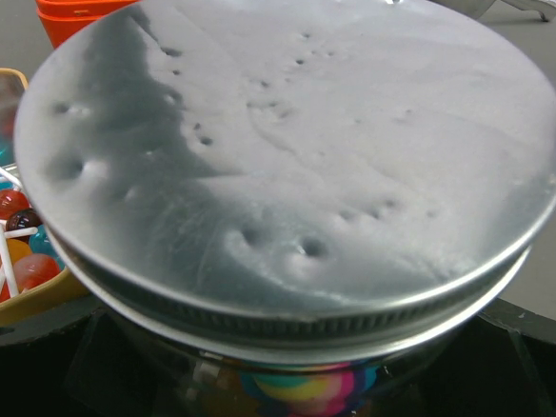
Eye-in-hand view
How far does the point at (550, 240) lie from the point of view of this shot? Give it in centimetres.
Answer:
16.2 centimetres.
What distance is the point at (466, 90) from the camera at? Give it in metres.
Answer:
0.061 metres.
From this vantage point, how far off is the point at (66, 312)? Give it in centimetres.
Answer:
8.9 centimetres.
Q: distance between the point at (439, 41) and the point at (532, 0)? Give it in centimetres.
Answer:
34.0 centimetres.
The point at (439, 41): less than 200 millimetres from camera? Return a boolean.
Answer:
True
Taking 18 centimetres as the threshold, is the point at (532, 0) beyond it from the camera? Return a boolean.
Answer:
True
